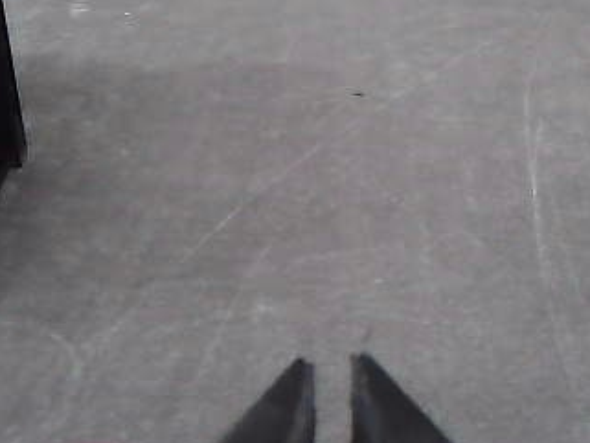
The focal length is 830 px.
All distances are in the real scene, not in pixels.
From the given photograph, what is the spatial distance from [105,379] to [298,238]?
102 millimetres

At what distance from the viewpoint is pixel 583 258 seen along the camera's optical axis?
34.0cm

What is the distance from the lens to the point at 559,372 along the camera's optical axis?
28.7cm

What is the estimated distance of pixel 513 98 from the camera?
45.7cm

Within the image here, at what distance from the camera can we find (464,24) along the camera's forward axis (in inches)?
21.27

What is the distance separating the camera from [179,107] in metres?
0.429

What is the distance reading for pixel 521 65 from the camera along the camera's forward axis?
493mm

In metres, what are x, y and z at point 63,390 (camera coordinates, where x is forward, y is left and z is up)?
(0.272, 0.074, -0.054)

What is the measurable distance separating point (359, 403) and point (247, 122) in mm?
331

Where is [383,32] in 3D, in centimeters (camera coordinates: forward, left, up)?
(52.4, -5.6, 12.1)

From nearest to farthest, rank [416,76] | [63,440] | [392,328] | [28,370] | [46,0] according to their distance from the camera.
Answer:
1. [63,440]
2. [28,370]
3. [392,328]
4. [416,76]
5. [46,0]

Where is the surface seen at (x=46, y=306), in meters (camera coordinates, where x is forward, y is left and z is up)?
(0.303, 0.088, -0.030)

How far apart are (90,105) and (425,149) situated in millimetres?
170

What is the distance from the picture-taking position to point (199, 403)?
27.0 centimetres

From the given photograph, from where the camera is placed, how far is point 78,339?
29.1cm

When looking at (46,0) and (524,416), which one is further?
(46,0)

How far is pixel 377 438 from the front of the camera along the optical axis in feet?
0.280

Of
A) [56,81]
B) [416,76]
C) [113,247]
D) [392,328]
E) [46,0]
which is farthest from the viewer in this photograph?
[46,0]

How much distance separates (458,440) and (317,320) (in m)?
0.068

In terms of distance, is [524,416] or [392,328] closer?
[524,416]

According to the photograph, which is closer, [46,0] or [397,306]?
[397,306]

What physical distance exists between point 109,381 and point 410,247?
0.435 ft

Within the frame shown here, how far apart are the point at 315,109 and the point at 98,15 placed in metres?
0.170
